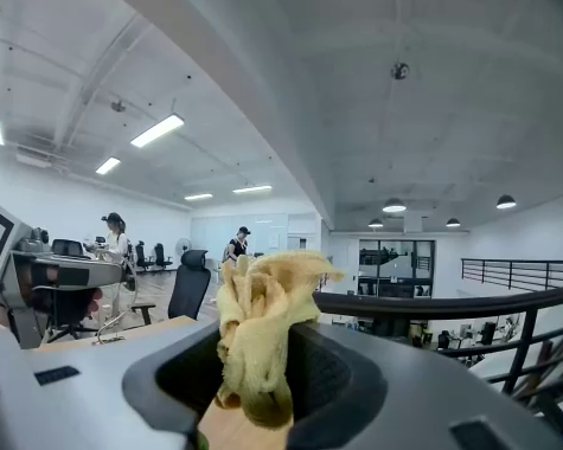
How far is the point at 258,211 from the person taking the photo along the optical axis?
565.2cm

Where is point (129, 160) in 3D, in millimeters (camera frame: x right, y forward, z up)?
(-4134, 3798, 1860)

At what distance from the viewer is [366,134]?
10.334 ft

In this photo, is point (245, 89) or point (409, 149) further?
point (409, 149)

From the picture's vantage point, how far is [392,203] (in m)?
3.518

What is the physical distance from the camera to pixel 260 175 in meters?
5.342

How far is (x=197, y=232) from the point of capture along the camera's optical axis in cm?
577.9

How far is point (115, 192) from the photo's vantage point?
3853 mm

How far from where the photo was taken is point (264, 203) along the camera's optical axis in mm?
5684

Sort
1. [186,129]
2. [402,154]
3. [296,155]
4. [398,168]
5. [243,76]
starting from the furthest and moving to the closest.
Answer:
[398,168]
[402,154]
[186,129]
[296,155]
[243,76]

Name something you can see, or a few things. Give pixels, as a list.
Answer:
- cloth [260, 326]

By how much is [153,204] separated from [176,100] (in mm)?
3933

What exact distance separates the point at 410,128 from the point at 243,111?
326.4 cm

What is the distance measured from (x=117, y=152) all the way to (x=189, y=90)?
2.980 m

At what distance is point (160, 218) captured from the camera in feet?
17.115

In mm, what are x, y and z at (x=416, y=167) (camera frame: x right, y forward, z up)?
(3399, 3948, 1432)

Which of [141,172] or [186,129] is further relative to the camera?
[141,172]

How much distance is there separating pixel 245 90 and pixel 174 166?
460.0cm
